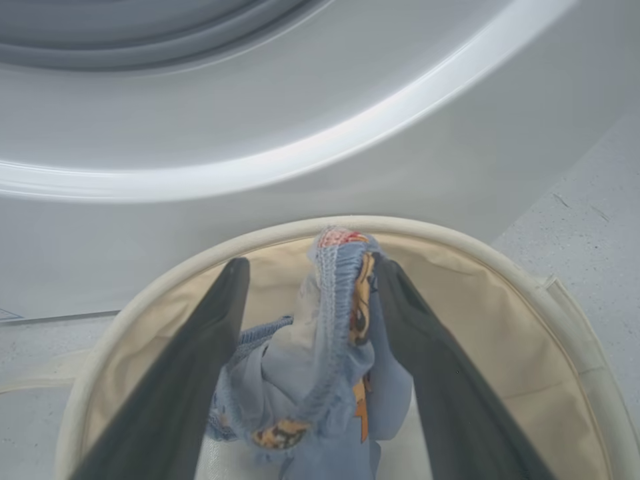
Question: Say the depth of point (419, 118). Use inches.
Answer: Around 7.0 inches

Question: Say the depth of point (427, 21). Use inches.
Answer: Around 5.8 inches

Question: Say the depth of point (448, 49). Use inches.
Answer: Around 6.2 inches

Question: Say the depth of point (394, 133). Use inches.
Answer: Around 7.2 inches

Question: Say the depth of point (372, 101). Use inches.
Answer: Around 7.2 inches

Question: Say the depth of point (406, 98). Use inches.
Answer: Around 7.0 inches

